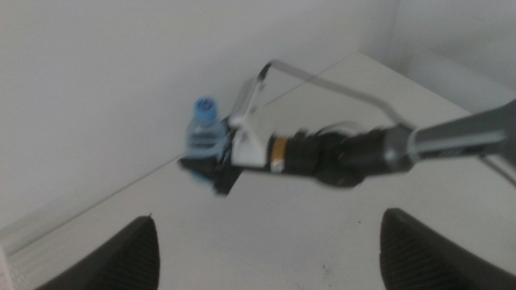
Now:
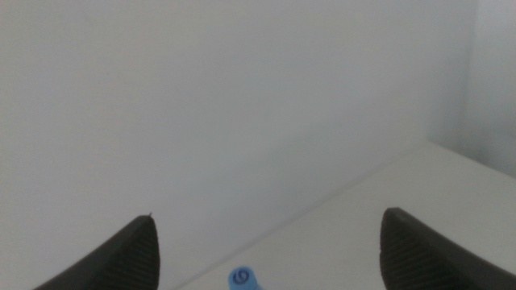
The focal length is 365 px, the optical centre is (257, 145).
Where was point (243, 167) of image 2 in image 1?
[188, 83]
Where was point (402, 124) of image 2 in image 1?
[338, 40]
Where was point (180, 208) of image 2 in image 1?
[128, 123]
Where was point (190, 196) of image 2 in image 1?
[138, 111]
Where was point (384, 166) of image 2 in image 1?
[319, 80]
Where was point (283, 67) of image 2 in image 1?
out of view
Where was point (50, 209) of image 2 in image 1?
[0, 127]
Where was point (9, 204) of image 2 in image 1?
out of view
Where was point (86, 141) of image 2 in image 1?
[28, 60]
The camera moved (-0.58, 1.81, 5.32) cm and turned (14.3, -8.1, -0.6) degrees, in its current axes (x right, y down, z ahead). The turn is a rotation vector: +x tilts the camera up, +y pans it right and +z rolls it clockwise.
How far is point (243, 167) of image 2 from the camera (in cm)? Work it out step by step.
In image 1: (188, 83)
Lens distortion: small
Without the rotation = (188, 83) rotated by (-14.3, 8.1, 0.6) degrees = (241, 175)
Parallax in y = 175 − 167 = 8 px, too small to triangulate
Depth by eye ≈ 63.4 cm
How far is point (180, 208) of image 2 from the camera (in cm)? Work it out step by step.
In image 1: (128, 123)
Lens distortion: small
Without the rotation = (128, 123) rotated by (-14.3, 8.1, 0.6) degrees = (182, 213)
Parallax in y = 213 − 208 = 5 px, too small to triangulate
Depth by eye ≈ 59.9 cm
